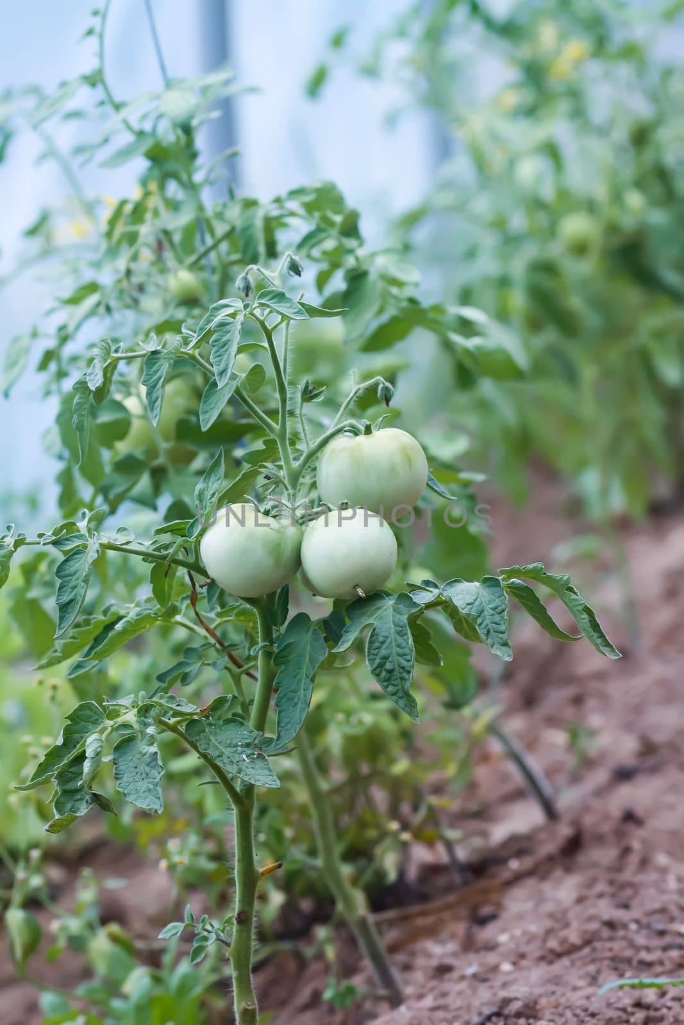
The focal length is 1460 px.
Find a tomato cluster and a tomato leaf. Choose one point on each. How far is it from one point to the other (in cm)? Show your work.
Tomato cluster: at (331, 535), depth ≈ 78.9 cm
Tomato leaf: at (295, 676), depth ≈ 79.7 cm
Difference across the image ≈ 7.9 cm
Depth difference = 79.7 - 78.9 = 0.8 cm
Distance = √(difference across the image² + depth difference²) = √(7.9² + 0.8²) = 7.9 cm
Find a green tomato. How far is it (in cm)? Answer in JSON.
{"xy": [374, 471], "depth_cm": 80.2}
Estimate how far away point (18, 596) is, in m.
1.049
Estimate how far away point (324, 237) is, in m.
0.988
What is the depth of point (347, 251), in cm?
100.8
